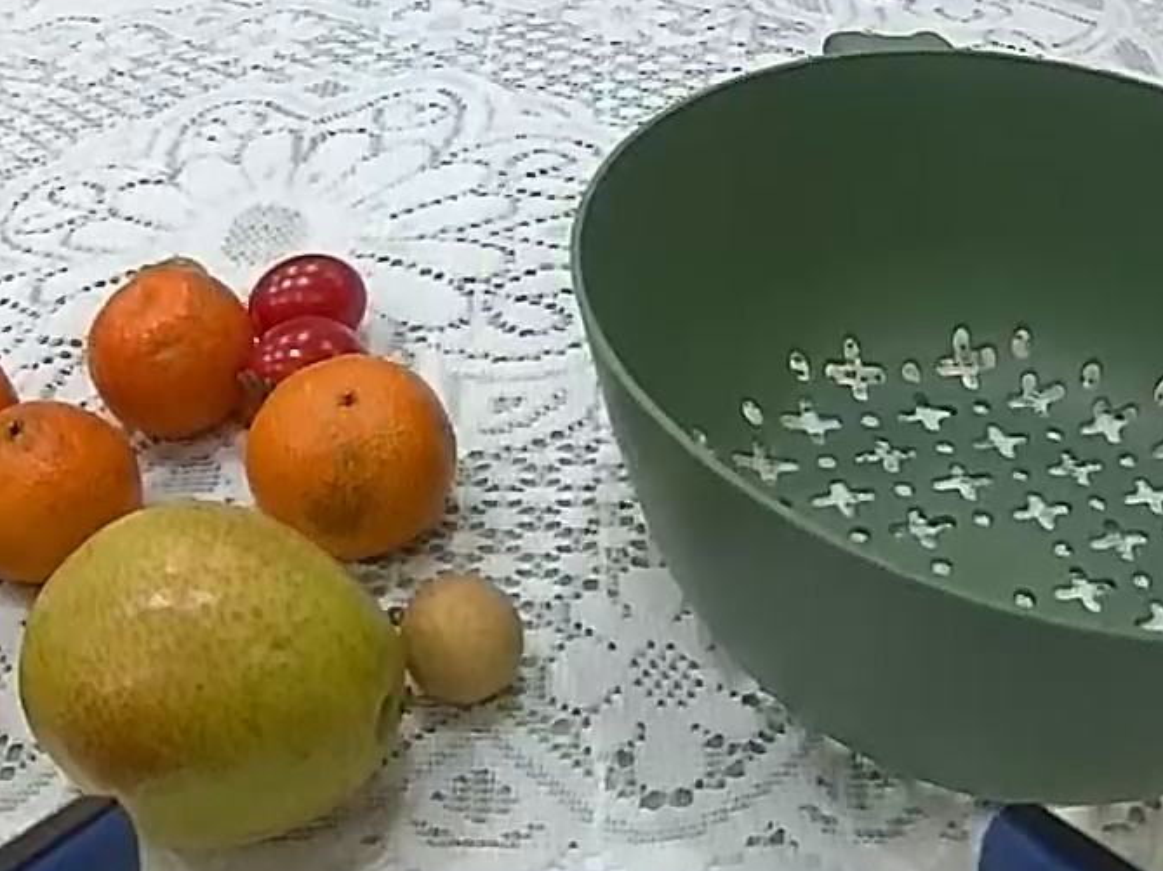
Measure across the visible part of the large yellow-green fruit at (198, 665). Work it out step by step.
Actual size ≈ 6.4 cm
Opposite edges: (81, 548), (337, 804)
Apparent size = √((337 − 81)² + (804 − 548)²) = 362 px
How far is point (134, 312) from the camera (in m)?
0.312
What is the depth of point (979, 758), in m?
0.200
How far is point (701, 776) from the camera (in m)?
0.249
